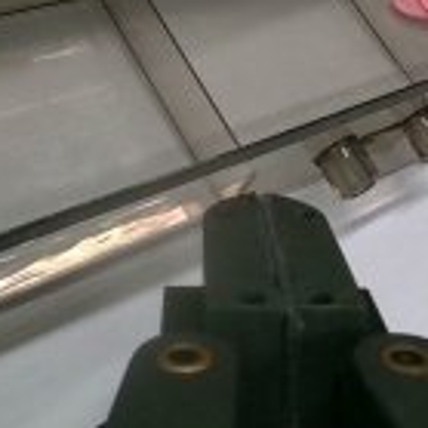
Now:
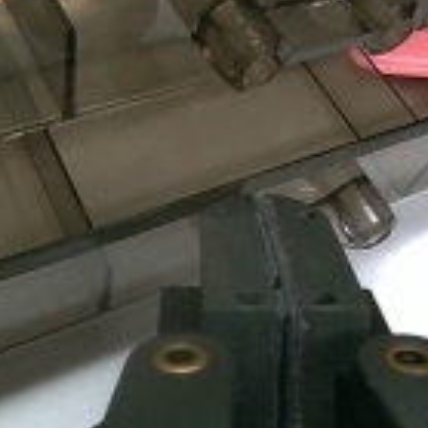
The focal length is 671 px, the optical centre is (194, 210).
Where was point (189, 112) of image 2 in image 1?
out of view
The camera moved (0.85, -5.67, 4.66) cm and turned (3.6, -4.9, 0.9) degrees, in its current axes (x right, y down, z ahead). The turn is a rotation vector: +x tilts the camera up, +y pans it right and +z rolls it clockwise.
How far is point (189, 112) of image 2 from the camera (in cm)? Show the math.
In image 1: out of view, so can't triangulate
Depth by eye ≈ 15.5 cm
